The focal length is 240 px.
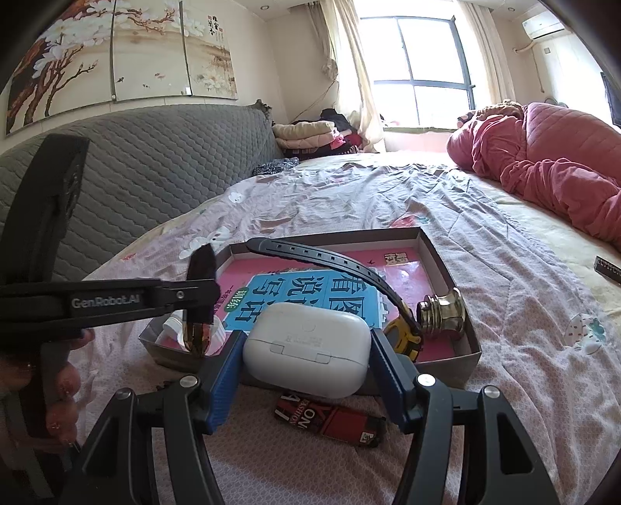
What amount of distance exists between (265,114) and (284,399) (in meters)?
2.070

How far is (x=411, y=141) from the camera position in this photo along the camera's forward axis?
2.304 m

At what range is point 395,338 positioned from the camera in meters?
0.152

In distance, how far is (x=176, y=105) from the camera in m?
0.882

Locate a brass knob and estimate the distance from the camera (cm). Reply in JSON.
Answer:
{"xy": [443, 313], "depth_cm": 15.4}

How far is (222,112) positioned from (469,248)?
1.508m

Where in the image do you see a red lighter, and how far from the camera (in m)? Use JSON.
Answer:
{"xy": [330, 422], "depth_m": 0.138}

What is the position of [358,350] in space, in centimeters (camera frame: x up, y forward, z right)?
(-3.3, 9.6, 2.2)

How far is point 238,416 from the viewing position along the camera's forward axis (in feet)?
0.504

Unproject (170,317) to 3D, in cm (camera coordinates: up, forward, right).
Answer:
(-5.0, 22.7, -15.0)

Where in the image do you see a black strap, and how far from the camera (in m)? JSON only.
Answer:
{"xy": [330, 260], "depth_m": 0.131}

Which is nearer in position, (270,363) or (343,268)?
(270,363)

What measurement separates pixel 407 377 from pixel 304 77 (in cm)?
311.4

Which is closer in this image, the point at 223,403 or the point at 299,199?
the point at 223,403

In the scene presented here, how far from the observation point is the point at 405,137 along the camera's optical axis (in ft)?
7.576

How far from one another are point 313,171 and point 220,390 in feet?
3.339

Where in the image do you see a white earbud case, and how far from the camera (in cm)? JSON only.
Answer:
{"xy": [307, 348], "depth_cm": 9.7}

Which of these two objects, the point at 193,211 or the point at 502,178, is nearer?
the point at 502,178

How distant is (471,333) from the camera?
0.135 metres

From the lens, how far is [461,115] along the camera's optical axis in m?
1.884

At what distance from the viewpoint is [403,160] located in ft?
3.322
